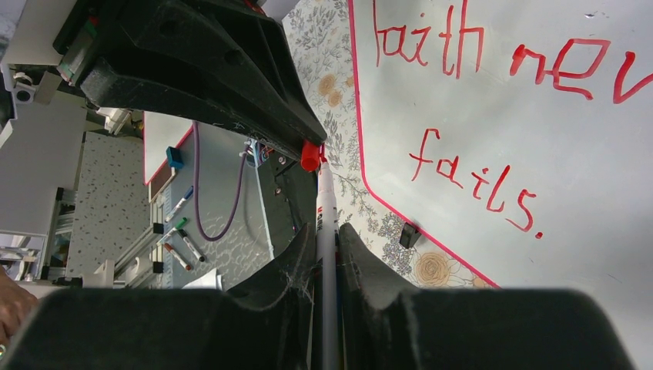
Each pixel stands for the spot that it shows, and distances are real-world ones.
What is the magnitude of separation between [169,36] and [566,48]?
19.7cm

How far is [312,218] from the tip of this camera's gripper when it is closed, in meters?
0.38

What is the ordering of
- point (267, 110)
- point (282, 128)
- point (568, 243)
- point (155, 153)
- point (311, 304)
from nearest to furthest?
point (311, 304)
point (267, 110)
point (282, 128)
point (568, 243)
point (155, 153)

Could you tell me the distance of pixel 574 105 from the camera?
18.6 centimetres

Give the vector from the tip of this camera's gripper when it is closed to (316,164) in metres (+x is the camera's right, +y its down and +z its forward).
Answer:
(-0.007, -0.033, 0.053)

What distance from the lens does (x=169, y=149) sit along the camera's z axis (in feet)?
2.95

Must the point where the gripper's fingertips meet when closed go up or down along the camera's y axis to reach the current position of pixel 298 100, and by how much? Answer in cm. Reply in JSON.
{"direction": "up", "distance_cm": 7.2}

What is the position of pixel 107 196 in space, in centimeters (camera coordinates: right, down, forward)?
(-146.3, 5.4, 217.4)

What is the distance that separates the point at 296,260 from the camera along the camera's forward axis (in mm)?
99

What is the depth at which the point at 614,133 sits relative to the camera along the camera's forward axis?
0.577 ft

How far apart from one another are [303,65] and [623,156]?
55.4cm

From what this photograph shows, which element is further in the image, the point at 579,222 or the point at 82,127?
the point at 82,127

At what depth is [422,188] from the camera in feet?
1.10

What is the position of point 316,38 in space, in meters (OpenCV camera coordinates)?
(-0.026, -0.287, 0.634)

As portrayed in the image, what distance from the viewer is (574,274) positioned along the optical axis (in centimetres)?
23.3

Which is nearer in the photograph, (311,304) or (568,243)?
(311,304)

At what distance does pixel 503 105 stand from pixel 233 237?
21.30 inches

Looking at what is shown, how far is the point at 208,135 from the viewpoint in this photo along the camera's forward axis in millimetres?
827

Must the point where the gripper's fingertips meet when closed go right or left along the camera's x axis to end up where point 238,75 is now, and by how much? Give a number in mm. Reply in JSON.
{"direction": "left", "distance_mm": 44}

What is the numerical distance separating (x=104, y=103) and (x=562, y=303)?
17.0cm

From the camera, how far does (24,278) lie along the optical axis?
179.5cm

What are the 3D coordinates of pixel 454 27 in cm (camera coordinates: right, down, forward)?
(8.6, -11.0, 22.6)

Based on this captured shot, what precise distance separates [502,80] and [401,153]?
13.4 cm

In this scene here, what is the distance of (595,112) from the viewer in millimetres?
179

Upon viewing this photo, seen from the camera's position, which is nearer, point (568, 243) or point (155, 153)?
point (568, 243)

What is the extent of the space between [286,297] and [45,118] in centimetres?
290.6

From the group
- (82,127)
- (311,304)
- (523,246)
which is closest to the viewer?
(311,304)
